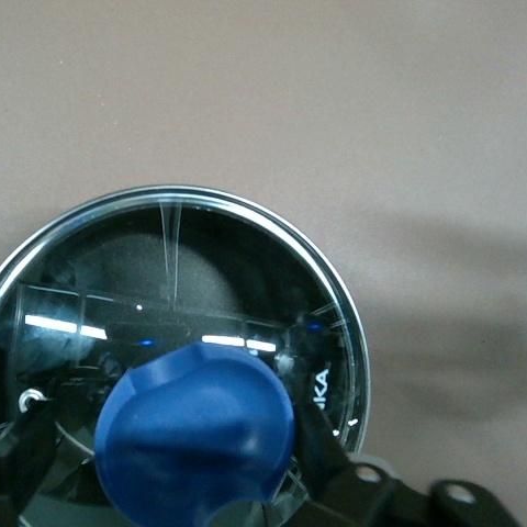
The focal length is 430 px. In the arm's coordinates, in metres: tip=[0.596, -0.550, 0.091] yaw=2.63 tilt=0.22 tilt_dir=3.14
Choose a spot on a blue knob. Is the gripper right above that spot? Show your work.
Blue knob: at (194, 436)
Going straight down, the gripper lands at: (177, 429)
Gap right in the picture ≈ 0.001 m
Gap up in the picture ≈ 0.011 m
Picture right, in the arm's axes = (cos(yaw), sin(yaw)) = (cos(2.63), sin(2.63)) = (-0.872, 0.490)
Picture up, in the arm's axes = (-sin(yaw), cos(yaw)) = (-0.490, -0.872)
Move = gap right × picture right + gap up × picture up = 0.001 × (-0.872, 0.490) + 0.011 × (-0.490, -0.872) = (-0.006, -0.009) m
Goal = tip + move = (0.596, -0.550) + (-0.006, -0.009) = (0.590, -0.559) m
Distance to move = √((-0.006)² + (-0.009)²) = 0.011 m
Lined up (within 0.02 m)? 0.011 < 0.02, so yes
